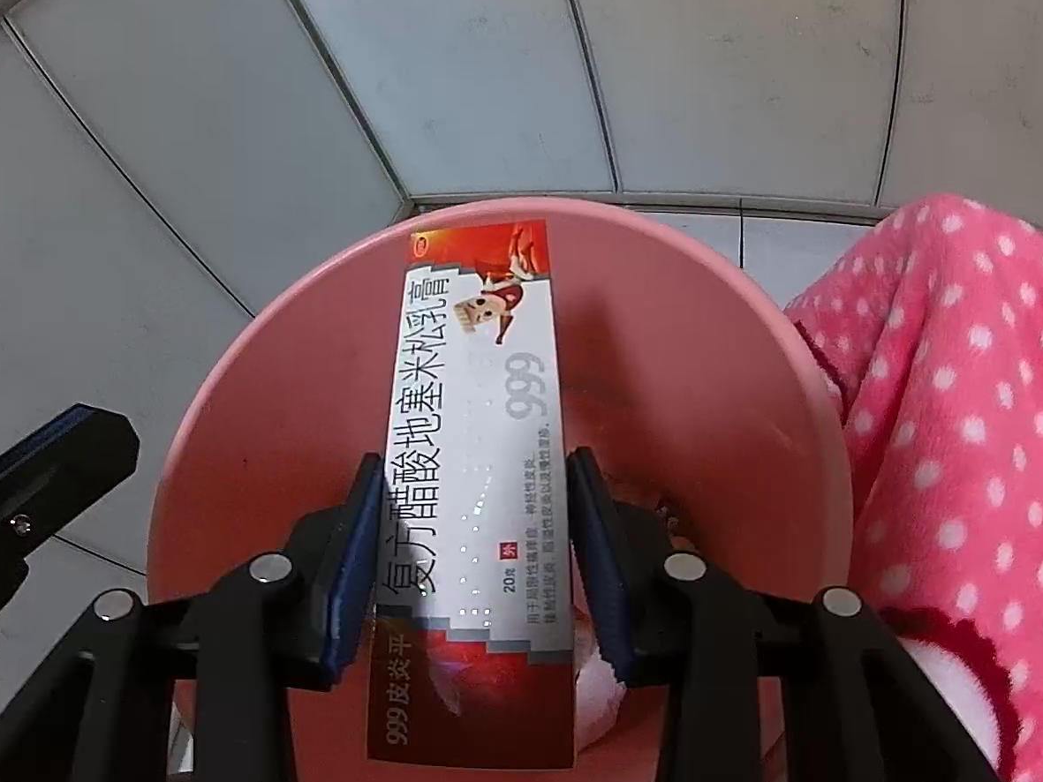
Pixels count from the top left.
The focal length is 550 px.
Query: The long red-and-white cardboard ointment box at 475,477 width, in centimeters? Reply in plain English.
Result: From the image, the width of the long red-and-white cardboard ointment box at 475,477 is estimated at 3.5 cm.
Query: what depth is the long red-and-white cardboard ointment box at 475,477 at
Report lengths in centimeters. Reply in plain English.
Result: The z-distance from the camera to the long red-and-white cardboard ointment box at 475,477 is 10.7 cm.
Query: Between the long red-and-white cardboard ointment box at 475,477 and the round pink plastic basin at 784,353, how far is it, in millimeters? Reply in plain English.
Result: The 3D distance between the round pink plastic basin at 784,353 and the long red-and-white cardboard ointment box at 475,477 comes to 87 mm.
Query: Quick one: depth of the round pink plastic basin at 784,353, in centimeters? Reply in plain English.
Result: The estimated depth of the round pink plastic basin at 784,353 from the camera is 12.7 cm.
